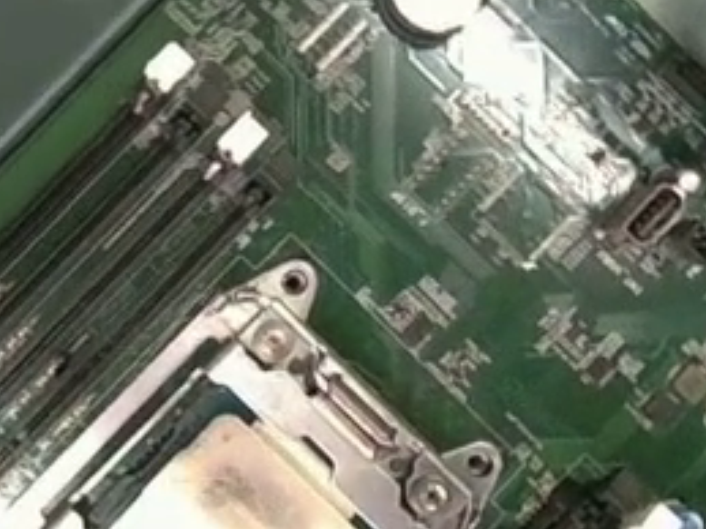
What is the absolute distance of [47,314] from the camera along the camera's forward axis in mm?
223

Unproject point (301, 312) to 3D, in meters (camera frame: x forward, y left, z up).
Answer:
(0.233, 0.011, -0.010)

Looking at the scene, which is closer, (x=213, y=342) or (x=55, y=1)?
(x=55, y=1)

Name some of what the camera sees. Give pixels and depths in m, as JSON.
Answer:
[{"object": "cpu cover", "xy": [393, 459], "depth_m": 0.235}]

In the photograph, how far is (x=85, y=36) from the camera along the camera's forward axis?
20.9 centimetres

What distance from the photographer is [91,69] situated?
22.7cm

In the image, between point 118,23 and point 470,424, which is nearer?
point 118,23

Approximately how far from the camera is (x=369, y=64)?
23.7 cm

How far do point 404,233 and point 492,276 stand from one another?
0.069 ft

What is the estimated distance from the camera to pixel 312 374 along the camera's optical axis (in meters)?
0.230

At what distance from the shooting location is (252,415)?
8.91 inches

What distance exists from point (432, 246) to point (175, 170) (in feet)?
0.189

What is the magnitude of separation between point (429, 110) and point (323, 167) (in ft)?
0.086

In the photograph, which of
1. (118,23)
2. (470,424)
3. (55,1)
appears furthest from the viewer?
(470,424)

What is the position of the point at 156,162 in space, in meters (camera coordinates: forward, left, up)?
(0.225, 0.041, 0.022)

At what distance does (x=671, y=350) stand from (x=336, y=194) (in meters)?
0.080

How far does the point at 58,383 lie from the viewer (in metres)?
0.223

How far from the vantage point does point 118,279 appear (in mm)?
225
